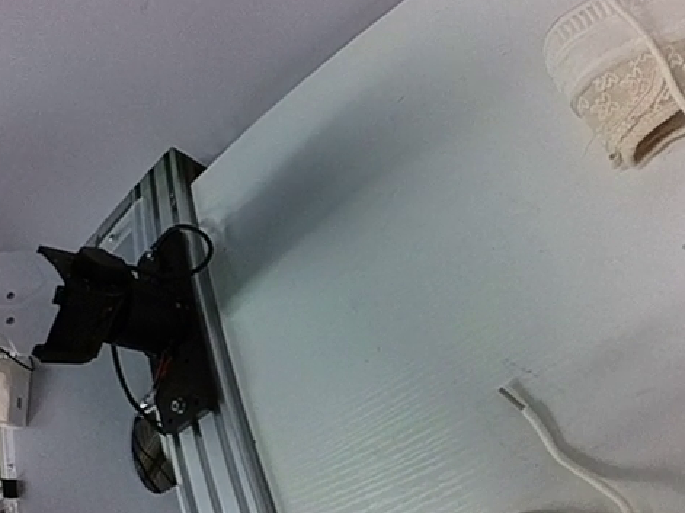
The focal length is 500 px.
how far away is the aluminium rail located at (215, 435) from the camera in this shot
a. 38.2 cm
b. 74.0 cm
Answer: a
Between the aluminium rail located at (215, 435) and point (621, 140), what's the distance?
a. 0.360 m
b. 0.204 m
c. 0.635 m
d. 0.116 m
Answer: a
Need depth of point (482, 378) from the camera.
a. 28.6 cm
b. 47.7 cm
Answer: a
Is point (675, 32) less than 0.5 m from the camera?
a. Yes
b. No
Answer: a
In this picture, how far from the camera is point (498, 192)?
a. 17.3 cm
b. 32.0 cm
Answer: b
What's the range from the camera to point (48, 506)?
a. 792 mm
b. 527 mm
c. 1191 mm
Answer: b
